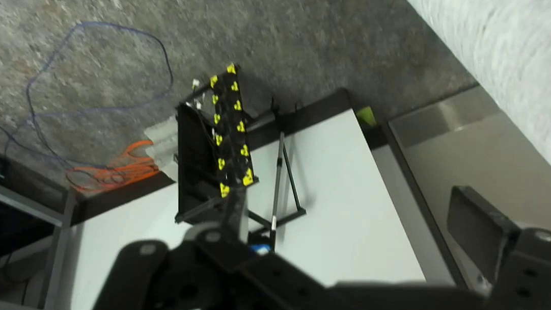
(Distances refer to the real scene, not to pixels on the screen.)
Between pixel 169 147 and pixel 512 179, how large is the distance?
1721 millimetres

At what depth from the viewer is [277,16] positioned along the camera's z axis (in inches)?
64.32

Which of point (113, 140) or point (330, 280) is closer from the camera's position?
point (330, 280)

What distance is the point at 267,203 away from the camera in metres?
1.774

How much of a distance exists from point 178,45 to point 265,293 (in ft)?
5.710

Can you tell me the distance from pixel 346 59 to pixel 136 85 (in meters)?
1.044

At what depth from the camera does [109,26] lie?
158.5cm

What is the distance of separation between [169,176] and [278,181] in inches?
26.92

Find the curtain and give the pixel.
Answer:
[512,37]

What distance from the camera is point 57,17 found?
1.523 meters

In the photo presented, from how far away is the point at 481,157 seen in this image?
6.212 feet

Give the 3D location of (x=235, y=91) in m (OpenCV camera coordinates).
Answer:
(-0.182, -0.288, 1.693)

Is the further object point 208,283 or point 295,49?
point 295,49

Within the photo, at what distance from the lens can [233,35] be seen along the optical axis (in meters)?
1.683

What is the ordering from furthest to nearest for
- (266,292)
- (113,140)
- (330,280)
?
(113,140), (330,280), (266,292)

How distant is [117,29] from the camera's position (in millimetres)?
1602

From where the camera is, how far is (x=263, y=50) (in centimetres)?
175.9

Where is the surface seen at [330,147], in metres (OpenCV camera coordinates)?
(0.271, -0.037, 1.852)
